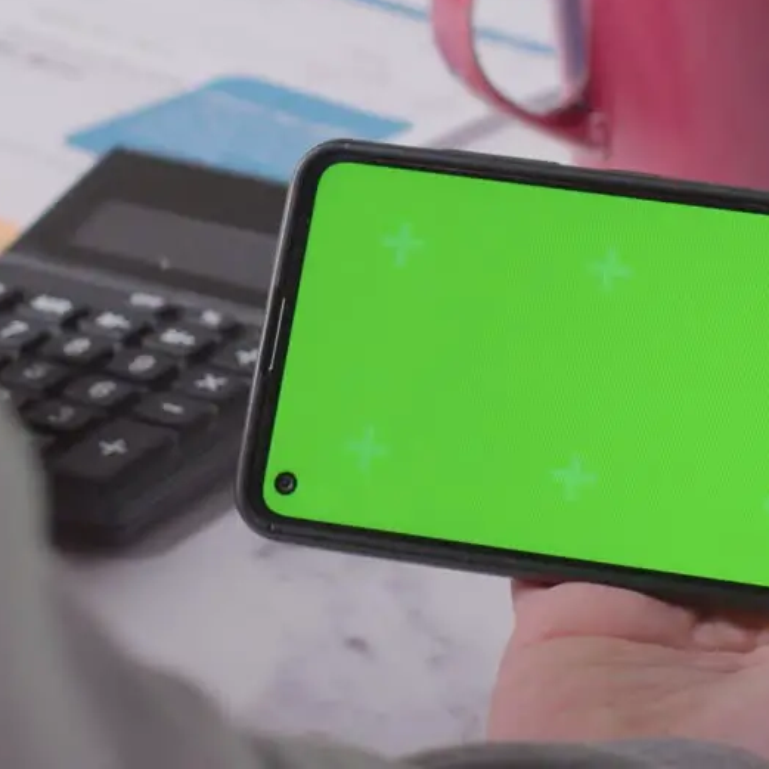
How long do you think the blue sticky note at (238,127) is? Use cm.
About 8.4 cm.
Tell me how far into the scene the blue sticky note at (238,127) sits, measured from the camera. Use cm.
About 82.0 cm.
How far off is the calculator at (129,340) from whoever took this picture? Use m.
About 0.706 m.
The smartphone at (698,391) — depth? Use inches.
About 25.1 in.
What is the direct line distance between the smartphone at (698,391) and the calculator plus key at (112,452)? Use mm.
About 121 mm.
